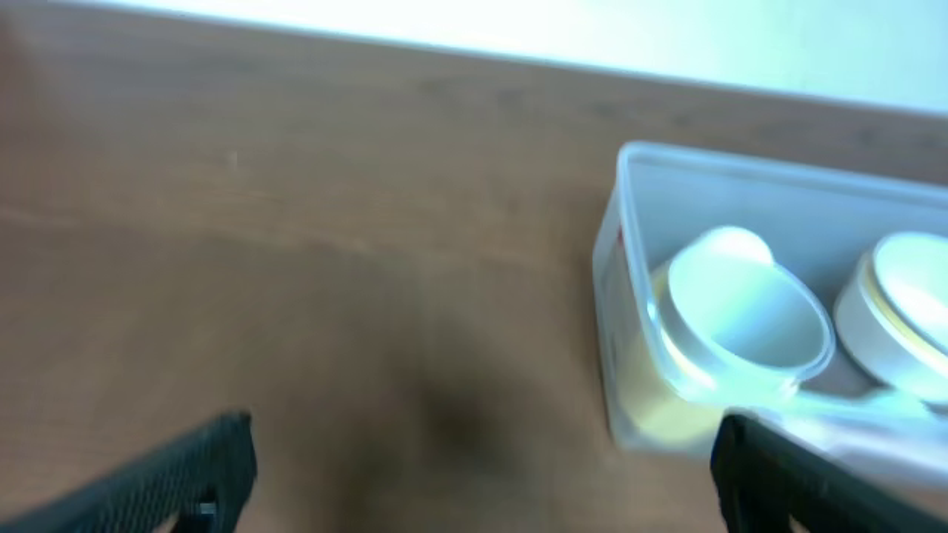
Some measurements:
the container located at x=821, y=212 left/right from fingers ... Right by 0.25 meters.
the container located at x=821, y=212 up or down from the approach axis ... Down.
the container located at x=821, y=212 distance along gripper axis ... 0.26 meters.
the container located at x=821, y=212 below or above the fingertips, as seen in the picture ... Above.
